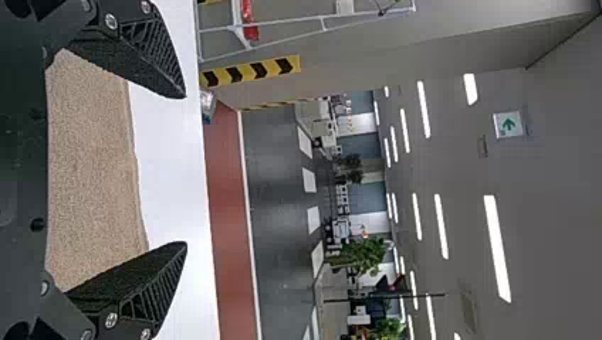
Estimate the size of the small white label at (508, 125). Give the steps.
True span ≈ 22.2 cm
Edges: (507, 112), (510, 136)
Apparent span = √((510 − 507)² + (136 − 112)²) = 24 px
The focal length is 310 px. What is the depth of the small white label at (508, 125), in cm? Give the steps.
Depth = focal length × true span ÷ apparent span = 310 × 22.2 ÷ 24 = 286.8 cm
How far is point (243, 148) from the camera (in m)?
3.35
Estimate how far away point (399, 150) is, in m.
9.14
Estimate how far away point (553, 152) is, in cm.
247.7
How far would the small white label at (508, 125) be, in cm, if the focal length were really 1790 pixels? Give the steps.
Depth = focal length × true span ÷ apparent span = 1790 × 22.2 ÷ 24 = 1655.8 cm
